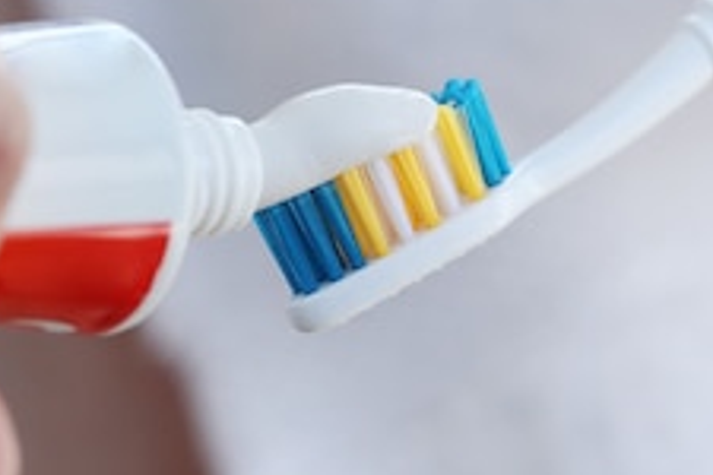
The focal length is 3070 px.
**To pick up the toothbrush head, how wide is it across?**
The width of the toothbrush head is 1.4 centimetres.

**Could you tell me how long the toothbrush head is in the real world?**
The physical length of the toothbrush head comes to roughly 2.8 centimetres.

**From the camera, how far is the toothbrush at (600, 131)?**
From where the picture was taken, the toothbrush at (600, 131) is about 38.5 centimetres away.

